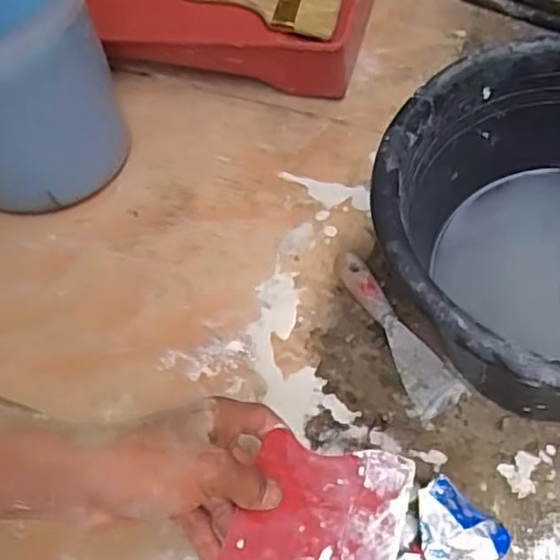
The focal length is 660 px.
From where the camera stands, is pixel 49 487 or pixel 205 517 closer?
pixel 49 487

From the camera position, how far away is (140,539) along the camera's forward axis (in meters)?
0.519

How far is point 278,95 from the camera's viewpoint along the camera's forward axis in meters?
0.768

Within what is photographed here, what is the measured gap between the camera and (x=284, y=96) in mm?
765

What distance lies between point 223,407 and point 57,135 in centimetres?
38.1

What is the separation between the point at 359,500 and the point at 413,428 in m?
0.108

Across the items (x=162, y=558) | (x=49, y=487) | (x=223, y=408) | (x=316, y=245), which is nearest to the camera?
(x=49, y=487)

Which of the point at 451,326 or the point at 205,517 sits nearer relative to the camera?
the point at 451,326

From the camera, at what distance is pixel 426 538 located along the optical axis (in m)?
0.464

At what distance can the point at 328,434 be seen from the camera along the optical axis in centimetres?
54.1

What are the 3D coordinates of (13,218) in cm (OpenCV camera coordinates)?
(-26.0, -6.0, 72.8)

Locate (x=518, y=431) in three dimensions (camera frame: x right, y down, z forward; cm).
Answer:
(19.7, 12.5, 51.4)

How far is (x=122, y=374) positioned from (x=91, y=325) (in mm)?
59

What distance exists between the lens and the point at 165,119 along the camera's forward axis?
801 mm

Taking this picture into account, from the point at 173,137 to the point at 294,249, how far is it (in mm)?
223

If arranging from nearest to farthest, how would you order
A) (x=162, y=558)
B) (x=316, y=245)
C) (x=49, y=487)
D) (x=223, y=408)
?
(x=49, y=487) → (x=223, y=408) → (x=162, y=558) → (x=316, y=245)

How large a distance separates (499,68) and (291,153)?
27.6 centimetres

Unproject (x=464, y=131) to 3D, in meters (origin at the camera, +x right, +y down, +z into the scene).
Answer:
(0.152, -0.120, 0.522)

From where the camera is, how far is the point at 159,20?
102.7 centimetres

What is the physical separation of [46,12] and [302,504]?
0.460 meters

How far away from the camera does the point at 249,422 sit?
0.434 meters

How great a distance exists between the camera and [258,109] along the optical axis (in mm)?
775

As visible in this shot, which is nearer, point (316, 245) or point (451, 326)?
point (451, 326)
